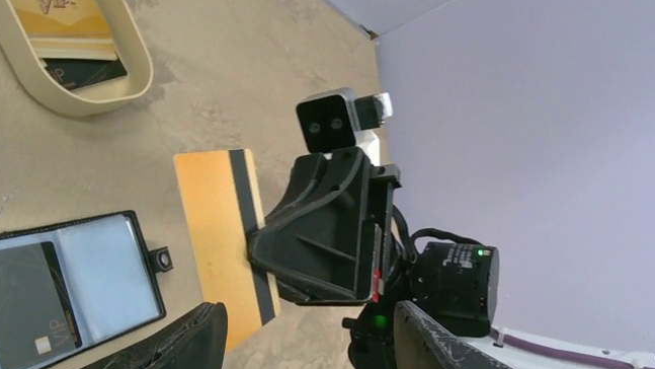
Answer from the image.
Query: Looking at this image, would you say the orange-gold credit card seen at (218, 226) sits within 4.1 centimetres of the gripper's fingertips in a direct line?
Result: no
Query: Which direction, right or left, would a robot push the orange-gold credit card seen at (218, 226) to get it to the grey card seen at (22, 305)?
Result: left
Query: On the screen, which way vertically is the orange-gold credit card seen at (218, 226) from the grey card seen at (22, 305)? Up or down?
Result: up
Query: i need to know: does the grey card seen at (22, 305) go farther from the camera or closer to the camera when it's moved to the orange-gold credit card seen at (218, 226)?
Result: closer
